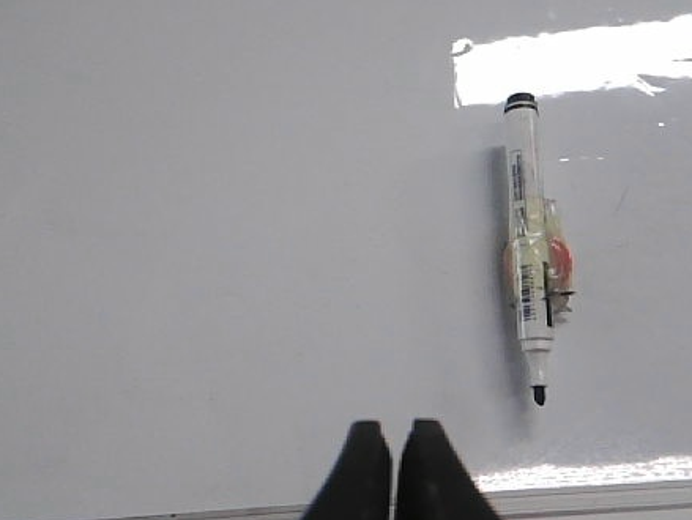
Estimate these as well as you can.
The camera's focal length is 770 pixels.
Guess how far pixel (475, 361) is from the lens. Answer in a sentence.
The scene depth at pixel (475, 361) is 0.332 m.
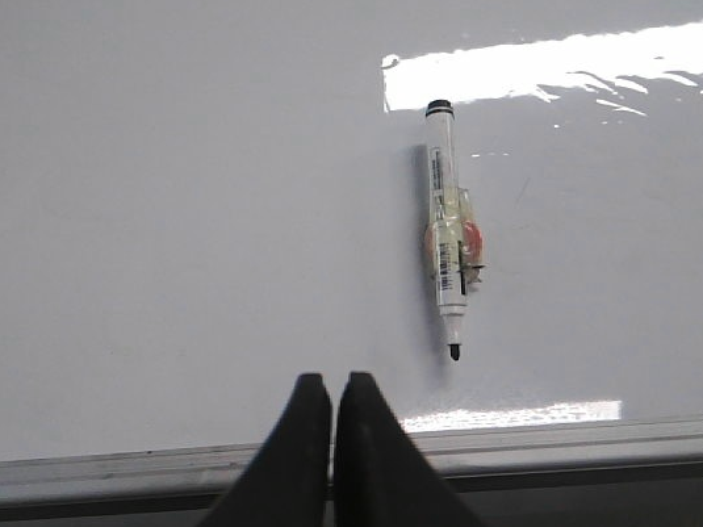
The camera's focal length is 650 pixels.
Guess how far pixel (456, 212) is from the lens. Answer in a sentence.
The scene depth at pixel (456, 212) is 0.340 m.
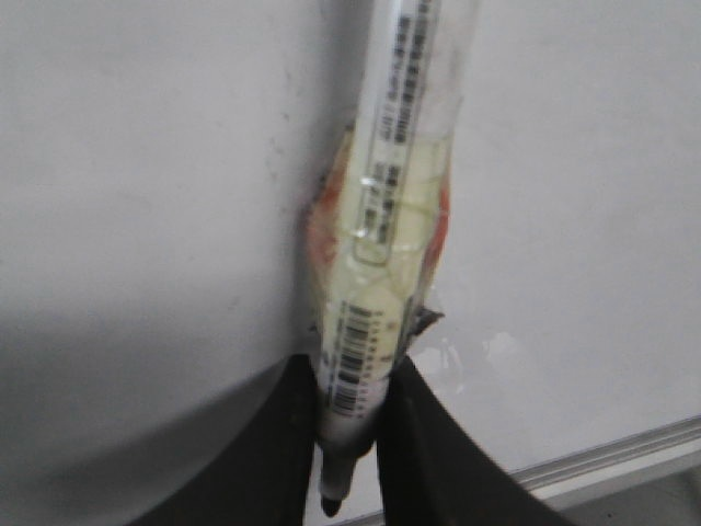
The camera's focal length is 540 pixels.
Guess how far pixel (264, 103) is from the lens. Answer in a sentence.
The scene depth at pixel (264, 103) is 0.093 m.
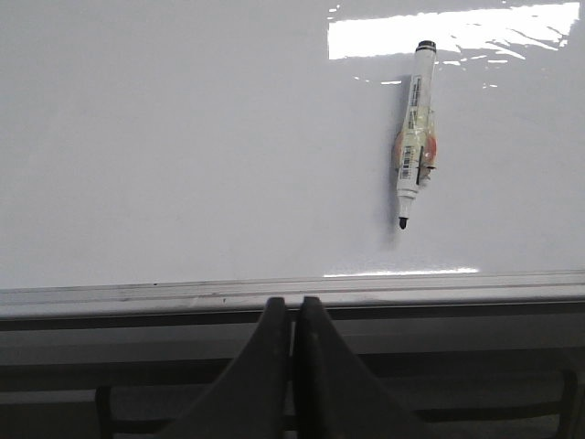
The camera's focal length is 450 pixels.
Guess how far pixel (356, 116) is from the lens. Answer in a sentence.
The scene depth at pixel (356, 116) is 0.340 m.
